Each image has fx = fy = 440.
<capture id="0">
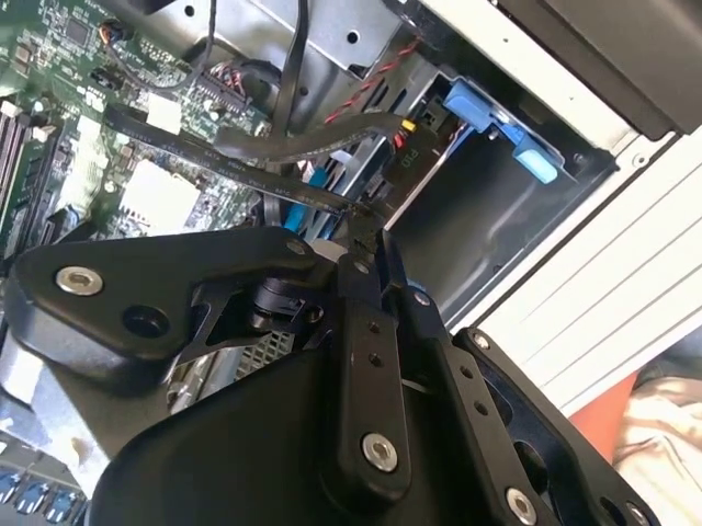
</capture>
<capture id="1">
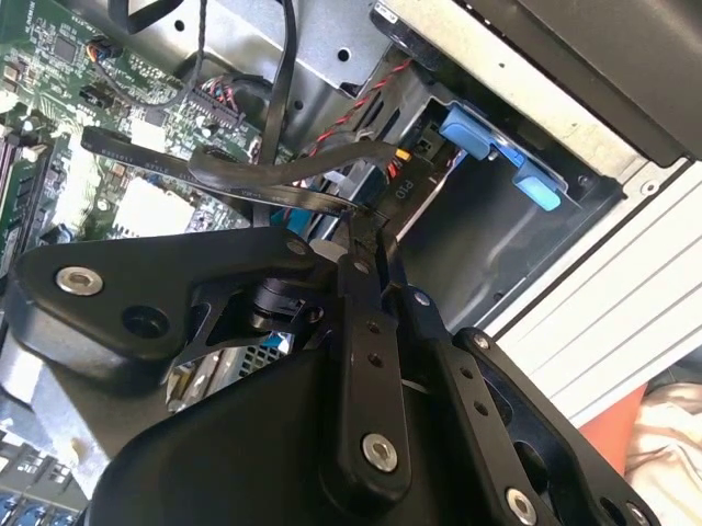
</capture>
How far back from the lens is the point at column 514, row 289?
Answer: approx. 6.5 inches
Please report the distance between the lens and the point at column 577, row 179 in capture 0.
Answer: approx. 6.3 inches
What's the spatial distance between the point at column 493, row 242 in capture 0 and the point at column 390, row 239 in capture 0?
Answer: approx. 2.9 inches
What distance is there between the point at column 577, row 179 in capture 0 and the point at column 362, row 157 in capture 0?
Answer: approx. 3.2 inches
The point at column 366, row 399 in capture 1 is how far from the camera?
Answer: approx. 2.9 inches
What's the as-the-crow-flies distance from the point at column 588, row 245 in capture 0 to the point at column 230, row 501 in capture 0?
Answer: approx. 14.3 inches
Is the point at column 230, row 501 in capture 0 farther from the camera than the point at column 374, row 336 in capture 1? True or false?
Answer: false
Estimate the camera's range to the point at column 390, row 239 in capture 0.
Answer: approx. 5.7 inches
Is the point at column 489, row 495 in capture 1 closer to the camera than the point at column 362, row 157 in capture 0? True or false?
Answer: true
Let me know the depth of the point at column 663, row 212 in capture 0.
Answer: approx. 13.1 inches
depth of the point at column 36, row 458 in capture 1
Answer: approx. 12.7 inches
